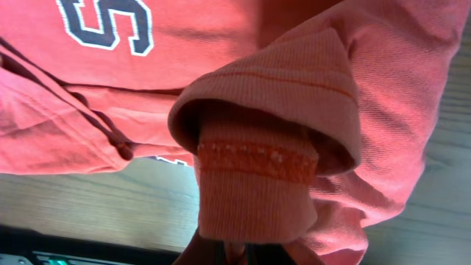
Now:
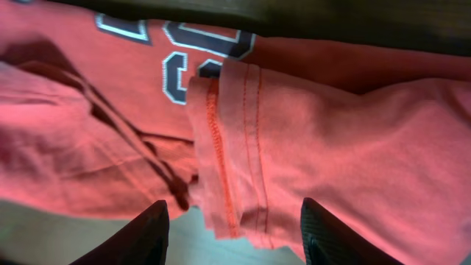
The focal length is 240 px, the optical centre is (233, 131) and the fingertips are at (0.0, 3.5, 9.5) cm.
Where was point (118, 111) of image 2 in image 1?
[33, 62]
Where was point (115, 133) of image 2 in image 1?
[38, 86]
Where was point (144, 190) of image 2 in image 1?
[85, 142]
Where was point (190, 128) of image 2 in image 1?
[110, 72]
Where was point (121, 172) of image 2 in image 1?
[57, 126]
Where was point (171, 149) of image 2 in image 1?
[100, 98]
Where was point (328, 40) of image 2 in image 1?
out of view
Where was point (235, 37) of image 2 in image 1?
out of view
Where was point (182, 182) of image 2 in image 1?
[120, 132]
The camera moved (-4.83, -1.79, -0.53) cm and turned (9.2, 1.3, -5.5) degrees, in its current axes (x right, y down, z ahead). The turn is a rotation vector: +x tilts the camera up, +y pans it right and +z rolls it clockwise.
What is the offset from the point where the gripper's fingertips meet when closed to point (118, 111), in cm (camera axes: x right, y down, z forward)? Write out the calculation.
In image 1: (33, 62)
Lens distortion: small
Without the rotation = (33, 62) rotated by (-9.2, -1.3, 5.5) degrees = (37, 83)
Disparity in x = 37 - 118 = -81 px
Pixels from centre = 37 - 233 = -196 px
Depth = (focal length · move right - pixels from centre · move ahead) / disparity = (240 · (-4.83) - (-196) · (-0.53)) / (-81) = (-1159.2 - 103.88) / (-81) = -1263.08 / (-81) = 15.6 cm
Right of the camera = (x - centre x) · depth / focal length = (118 - 233) · 15.6 / 240 = -7.5 cm
Down from the camera = (y - centre y) · depth / focal length = (111 - 131) · 15.6 / 240 = -1.3 cm
From the fingertips = (right, down, depth) - fingertips = (-7.5, -1.3, 15.6) - (0.0, 3.5, 9.5) = (-7.5, -4.8, 6.1) cm
Between the fingers? no
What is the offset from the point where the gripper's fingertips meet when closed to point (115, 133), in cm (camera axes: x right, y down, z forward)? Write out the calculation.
In image 1: (38, 86)
Lens distortion: small
Without the rotation = (38, 86) rotated by (-9.2, -1.3, 5.5) degrees = (37, 106)
Disparity in x = 37 - 115 = -78 px
Pixels from centre = 37 - 233 = -196 px
Depth = (focal length · move right - pixels from centre · move ahead) / disparity = (240 · (-4.83) - (-196) · (-0.53)) / (-78) = (-1159.2 - 103.88) / (-78) = -1263.08 / (-78) = 16.2 cm
Right of the camera = (x - centre x) · depth / focal length = (115 - 233) · 16.2 / 240 = -8.0 cm
Down from the camera = (y - centre y) · depth / focal length = (133 - 131) · 16.2 / 240 = 0.1 cm
From the fingertips = (right, down, depth) - fingertips = (-8.0, 0.1, 16.2) - (0.0, 3.5, 9.5) = (-8.0, -3.4, 6.7) cm
Between the fingers? no
